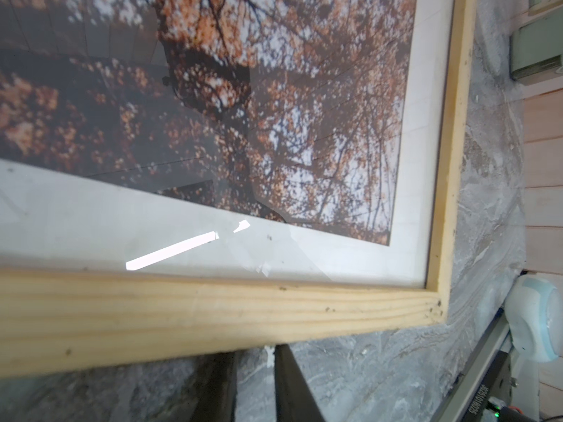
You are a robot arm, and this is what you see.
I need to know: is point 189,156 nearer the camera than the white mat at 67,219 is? No
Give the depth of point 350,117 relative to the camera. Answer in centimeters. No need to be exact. 13 centimeters or so.
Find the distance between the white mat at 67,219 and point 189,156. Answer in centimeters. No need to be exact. Approximately 4 centimeters.
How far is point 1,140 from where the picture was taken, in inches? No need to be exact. Approximately 2 inches.
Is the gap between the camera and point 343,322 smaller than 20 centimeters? Yes
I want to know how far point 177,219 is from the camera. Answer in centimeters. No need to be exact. Roughly 7 centimeters.
